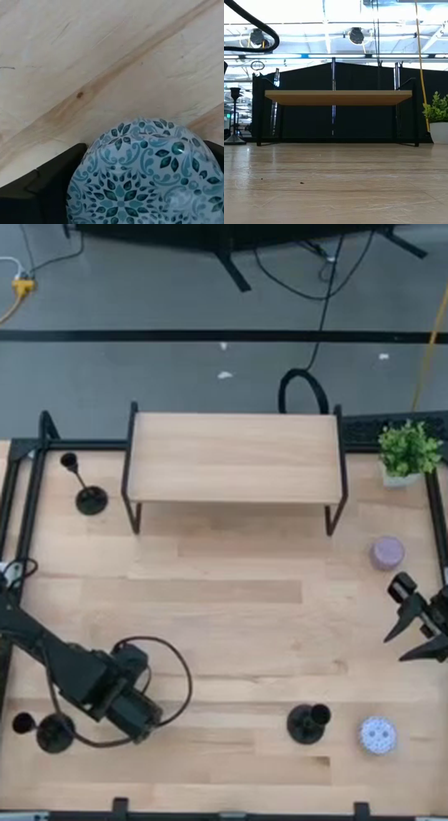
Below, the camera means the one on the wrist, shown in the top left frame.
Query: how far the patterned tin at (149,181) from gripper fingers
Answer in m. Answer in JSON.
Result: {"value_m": 0.037}
